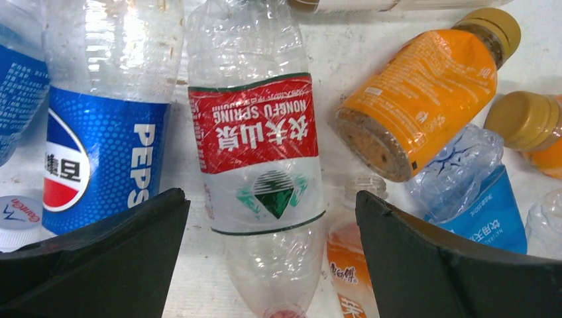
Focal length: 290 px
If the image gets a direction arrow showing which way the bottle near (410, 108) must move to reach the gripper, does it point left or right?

left

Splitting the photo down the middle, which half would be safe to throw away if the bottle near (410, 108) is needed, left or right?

left

